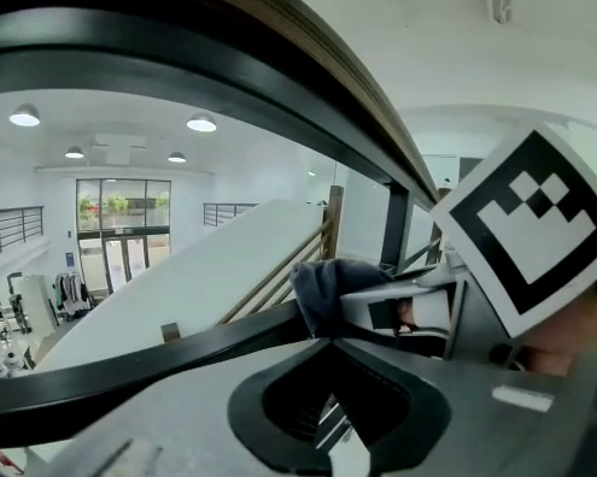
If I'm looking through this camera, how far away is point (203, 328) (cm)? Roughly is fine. Its depth is about 150 cm.
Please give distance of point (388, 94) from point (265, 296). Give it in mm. Somewhere around 2677 mm.
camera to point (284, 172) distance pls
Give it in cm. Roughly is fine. Point (284, 172) sits about 342 cm away.
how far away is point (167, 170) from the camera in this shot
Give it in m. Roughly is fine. Roughly 5.80 m.
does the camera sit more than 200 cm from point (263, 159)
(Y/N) Y
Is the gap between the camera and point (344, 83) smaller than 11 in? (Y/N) Y
